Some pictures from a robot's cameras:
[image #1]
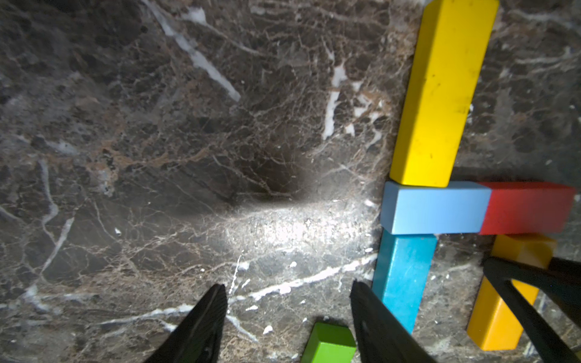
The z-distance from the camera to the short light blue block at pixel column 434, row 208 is 0.123 meters.
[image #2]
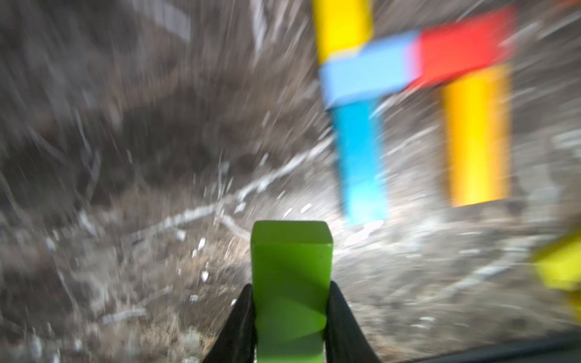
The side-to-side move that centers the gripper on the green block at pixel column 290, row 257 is 0.002 meters right.
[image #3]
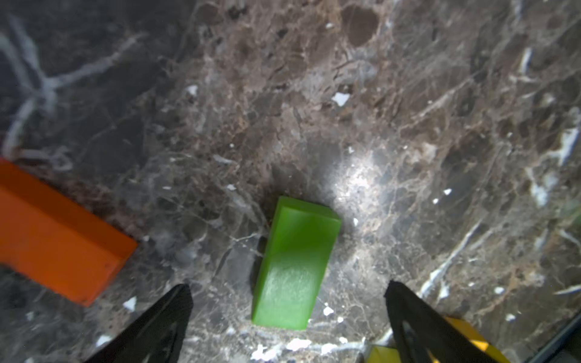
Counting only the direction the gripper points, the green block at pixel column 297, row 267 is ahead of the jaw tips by 0.006 meters.
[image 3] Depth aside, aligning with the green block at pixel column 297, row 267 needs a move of 0.006 meters right and 0.008 meters up.
